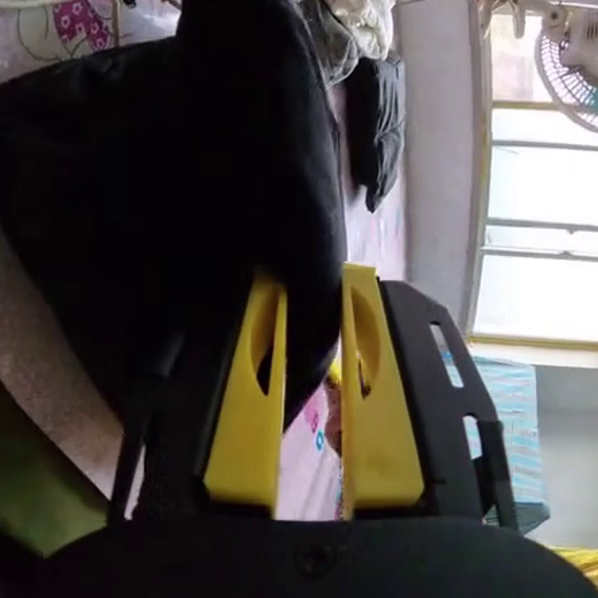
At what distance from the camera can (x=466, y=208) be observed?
239.7 cm

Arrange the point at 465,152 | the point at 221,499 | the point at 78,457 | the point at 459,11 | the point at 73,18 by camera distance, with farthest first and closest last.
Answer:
1. the point at 465,152
2. the point at 459,11
3. the point at 78,457
4. the point at 73,18
5. the point at 221,499

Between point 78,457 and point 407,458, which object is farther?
point 78,457

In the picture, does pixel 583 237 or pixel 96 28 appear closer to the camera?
pixel 96 28

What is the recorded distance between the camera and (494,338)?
131.85 inches

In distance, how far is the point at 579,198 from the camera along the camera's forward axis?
222.0 cm

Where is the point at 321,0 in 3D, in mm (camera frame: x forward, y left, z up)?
(509, -37, 493)

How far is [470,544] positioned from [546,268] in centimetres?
333.6

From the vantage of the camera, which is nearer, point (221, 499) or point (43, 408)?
point (221, 499)

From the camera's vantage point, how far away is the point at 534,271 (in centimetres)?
276.8

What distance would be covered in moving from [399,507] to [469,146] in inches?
98.46

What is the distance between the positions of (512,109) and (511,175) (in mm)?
485

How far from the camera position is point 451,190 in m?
2.351

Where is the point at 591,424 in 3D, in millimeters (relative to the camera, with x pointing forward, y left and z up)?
(3297, -3192, -1433)

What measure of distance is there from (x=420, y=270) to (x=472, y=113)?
1.222m

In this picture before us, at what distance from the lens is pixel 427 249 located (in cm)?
270.1

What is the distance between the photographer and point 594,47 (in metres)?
0.414

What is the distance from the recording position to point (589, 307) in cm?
280.5

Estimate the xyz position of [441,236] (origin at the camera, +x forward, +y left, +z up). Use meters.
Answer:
(2.611, -1.032, 0.447)

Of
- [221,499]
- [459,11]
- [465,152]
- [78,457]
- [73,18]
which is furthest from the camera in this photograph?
[465,152]

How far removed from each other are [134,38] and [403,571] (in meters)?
0.345

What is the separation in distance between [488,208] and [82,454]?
280.8 centimetres

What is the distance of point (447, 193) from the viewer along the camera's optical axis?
2373mm
